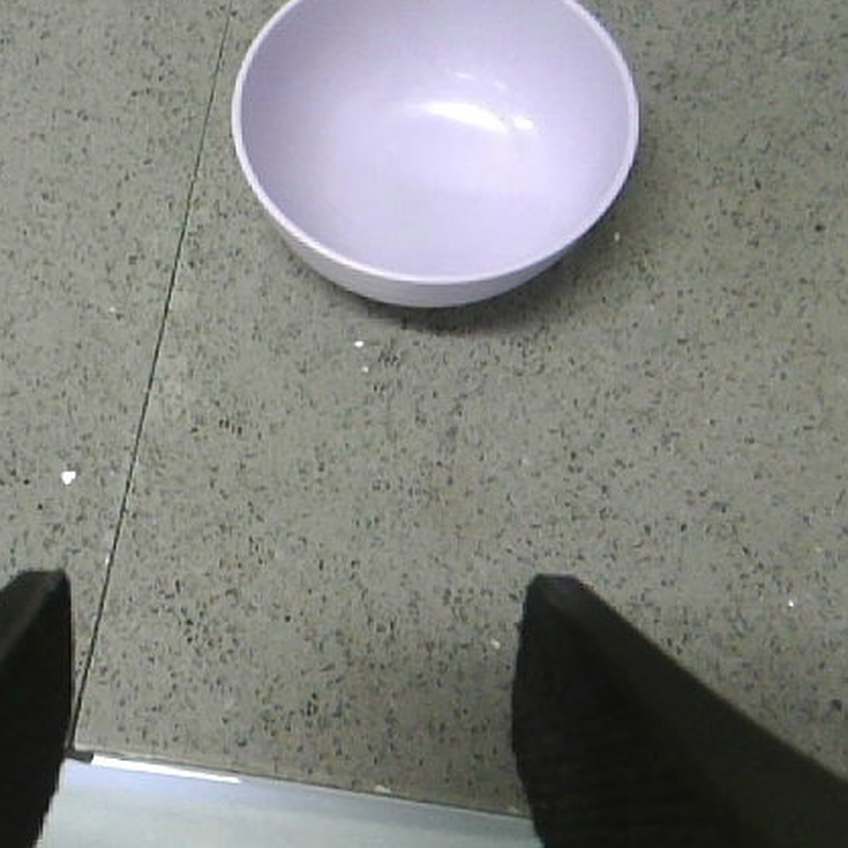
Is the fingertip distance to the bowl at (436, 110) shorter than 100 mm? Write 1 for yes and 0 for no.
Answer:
0
